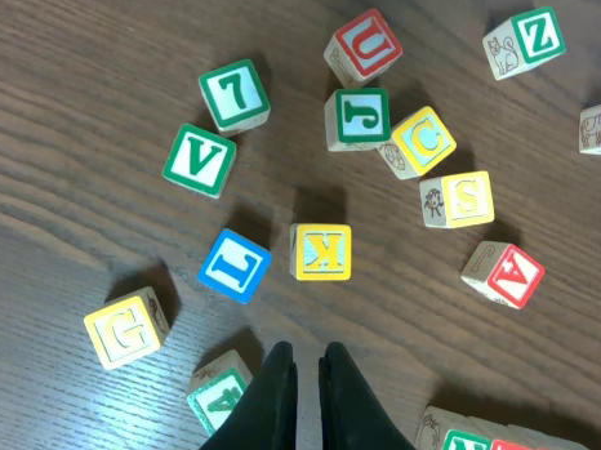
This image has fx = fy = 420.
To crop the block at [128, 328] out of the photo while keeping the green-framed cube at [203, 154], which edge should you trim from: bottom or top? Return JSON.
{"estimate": "bottom"}
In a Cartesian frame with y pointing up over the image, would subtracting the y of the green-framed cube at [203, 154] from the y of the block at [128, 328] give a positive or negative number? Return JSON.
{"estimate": "negative"}
